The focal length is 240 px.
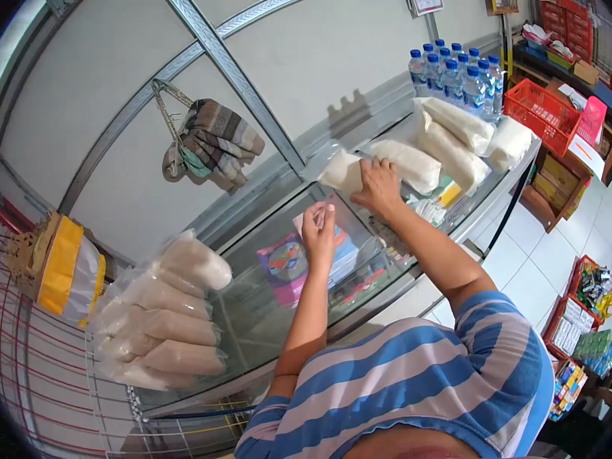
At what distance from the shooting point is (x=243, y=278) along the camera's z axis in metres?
0.96

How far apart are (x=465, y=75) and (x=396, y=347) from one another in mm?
607

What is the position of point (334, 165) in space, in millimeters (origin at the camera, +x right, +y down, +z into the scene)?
(74, -166, 596)

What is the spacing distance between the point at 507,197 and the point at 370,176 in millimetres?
1483

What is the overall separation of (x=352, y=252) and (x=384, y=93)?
99.4 cm

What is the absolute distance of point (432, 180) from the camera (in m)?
0.48

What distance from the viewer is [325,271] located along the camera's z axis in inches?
17.19

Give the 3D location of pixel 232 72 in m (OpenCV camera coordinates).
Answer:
(-0.309, -0.645, 0.782)

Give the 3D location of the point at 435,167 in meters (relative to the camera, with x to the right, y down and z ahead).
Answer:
(0.289, -0.136, 0.457)

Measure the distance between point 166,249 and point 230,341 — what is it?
0.44 m

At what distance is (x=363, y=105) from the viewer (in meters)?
1.23

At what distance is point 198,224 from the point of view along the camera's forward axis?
125.8cm

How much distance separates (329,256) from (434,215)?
0.825 feet

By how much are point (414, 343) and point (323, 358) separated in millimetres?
137

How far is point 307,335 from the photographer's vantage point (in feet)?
1.32

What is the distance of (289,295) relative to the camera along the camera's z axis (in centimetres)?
68.3

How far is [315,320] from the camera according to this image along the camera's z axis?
41.7 cm

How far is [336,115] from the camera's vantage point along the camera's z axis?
118.0cm
